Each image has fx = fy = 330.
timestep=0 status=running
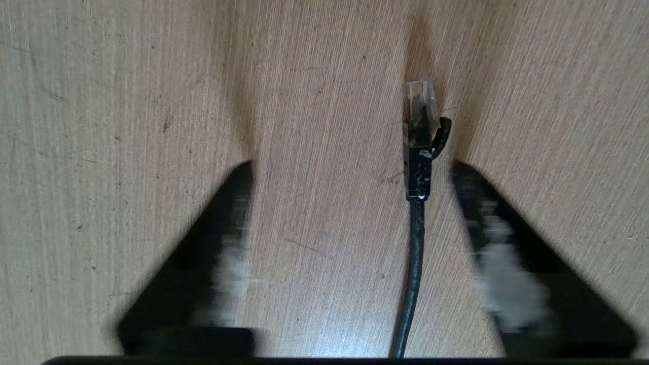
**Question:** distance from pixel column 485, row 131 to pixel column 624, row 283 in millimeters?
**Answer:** 96 millimeters.

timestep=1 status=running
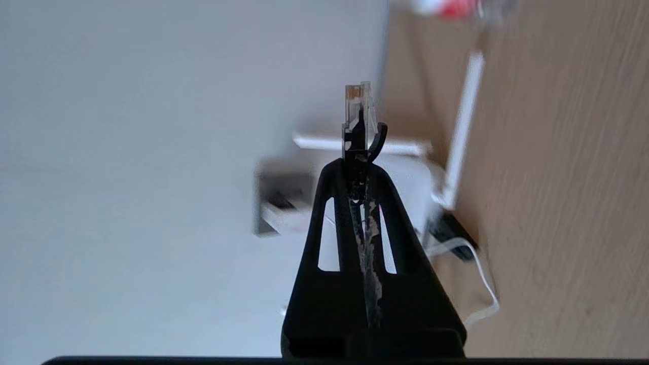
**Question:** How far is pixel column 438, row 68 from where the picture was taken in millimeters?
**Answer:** 409 millimeters.

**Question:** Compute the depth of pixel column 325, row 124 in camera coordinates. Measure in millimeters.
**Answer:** 486 millimeters.

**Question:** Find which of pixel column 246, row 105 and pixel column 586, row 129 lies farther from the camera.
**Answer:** Pixel column 246, row 105.

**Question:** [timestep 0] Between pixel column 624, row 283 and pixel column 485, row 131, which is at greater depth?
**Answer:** Pixel column 624, row 283.

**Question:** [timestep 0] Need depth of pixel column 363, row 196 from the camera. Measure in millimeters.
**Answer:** 130 millimeters.

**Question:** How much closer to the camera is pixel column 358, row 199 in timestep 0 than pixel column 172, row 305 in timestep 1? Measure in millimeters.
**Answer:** 321 millimeters.

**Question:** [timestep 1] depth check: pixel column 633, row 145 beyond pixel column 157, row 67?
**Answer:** No.

